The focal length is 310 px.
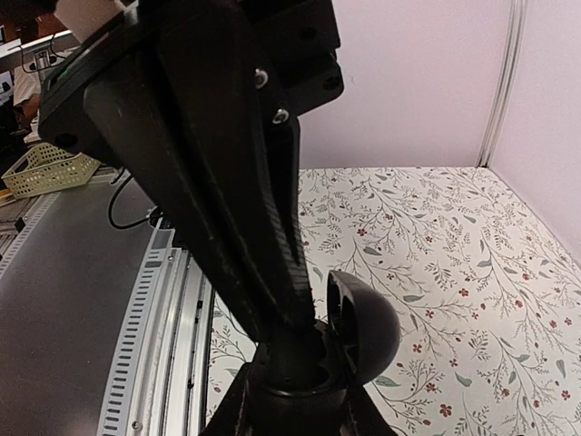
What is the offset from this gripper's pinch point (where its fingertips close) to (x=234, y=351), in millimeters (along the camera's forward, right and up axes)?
(265, -72, -117)

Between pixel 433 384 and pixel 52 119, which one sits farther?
pixel 433 384

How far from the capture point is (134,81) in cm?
6.1

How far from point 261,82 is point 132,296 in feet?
1.450

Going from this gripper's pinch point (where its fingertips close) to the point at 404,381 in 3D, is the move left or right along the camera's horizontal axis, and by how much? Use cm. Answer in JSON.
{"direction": "right", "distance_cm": 13.5}

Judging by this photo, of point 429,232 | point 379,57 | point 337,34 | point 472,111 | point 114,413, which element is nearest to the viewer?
point 337,34

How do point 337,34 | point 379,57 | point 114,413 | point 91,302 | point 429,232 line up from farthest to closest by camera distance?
point 379,57 > point 429,232 > point 91,302 > point 114,413 > point 337,34

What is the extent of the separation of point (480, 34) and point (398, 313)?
2.279ft

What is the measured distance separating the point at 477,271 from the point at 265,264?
513mm

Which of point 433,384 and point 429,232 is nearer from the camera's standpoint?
point 433,384

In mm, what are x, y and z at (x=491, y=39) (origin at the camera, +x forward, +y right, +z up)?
(585, 510, 451)

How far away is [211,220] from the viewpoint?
0.065 metres

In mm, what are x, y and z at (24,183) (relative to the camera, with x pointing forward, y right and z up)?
(630, -734, 93)

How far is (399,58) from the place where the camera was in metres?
0.624

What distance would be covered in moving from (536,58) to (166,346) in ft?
3.125

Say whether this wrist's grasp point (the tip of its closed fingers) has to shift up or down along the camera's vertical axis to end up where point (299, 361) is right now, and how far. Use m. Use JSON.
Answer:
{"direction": "up", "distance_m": 0.020}

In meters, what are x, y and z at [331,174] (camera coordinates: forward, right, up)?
(0.696, 0.092, 0.095)

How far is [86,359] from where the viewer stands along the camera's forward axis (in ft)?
1.072

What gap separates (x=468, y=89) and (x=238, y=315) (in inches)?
33.35

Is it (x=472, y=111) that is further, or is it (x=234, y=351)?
(x=472, y=111)

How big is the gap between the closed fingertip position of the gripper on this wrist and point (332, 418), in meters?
0.035

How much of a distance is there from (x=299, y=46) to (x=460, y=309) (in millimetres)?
439

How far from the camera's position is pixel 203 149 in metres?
0.062

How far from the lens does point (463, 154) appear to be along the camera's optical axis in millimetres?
792

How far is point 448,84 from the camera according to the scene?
663 millimetres

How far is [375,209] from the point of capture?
1.946ft

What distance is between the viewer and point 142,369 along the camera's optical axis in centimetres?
32.8
